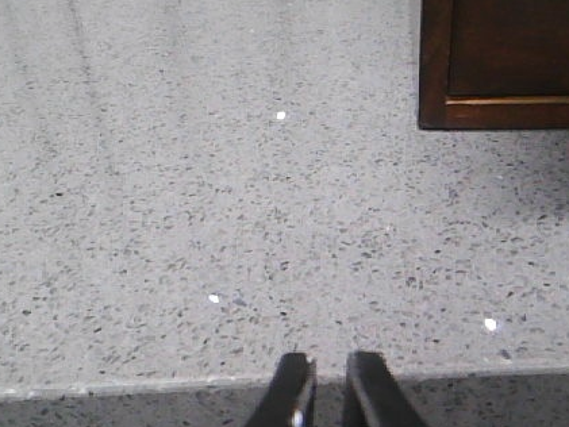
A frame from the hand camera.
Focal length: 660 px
point (118, 73) / point (26, 347) distance (centimetres) = 20.4
sensor-to-point (26, 347) distance (centimetres) = 20.2
point (118, 73) z distance from camera (centimetres) = 36.9
depth at point (276, 268) (centimetres) = 22.1
depth of point (218, 199) (centimetres) = 25.7
farther item, point (273, 218) vs point (91, 381) = point (273, 218)
lens-to-point (457, 138) distance (centimetres) = 27.8
point-to-point distance point (457, 138)–point (91, 381) (centimetres) = 17.4
